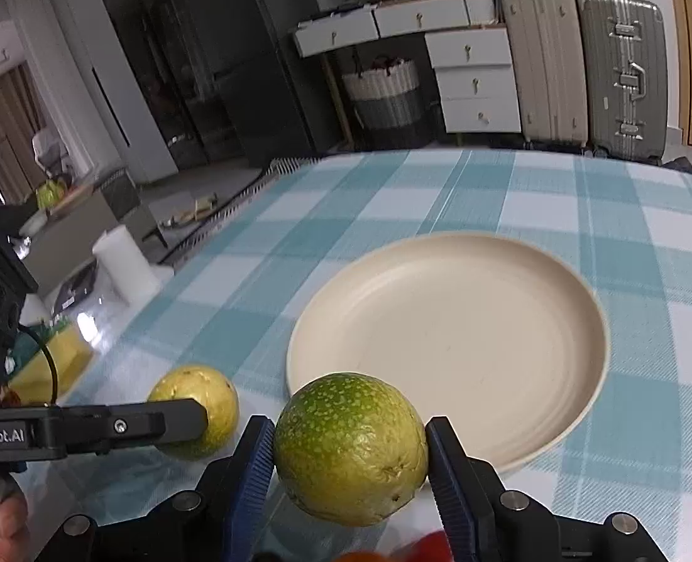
How far away from the viewer does the point at (494, 278) sit?
Answer:
approximately 10.6 inches
What's the distance from my viewpoint to the point at (506, 296)?
Answer:
approximately 10.0 inches
I'm trying to figure out how much farther back the point at (168, 127) is than the point at (293, 248). Any idea?
Answer:
approximately 81.5 inches
From where the camera is, is the point at (62, 393) the more distant one compared to the point at (127, 279)?
Answer:
no
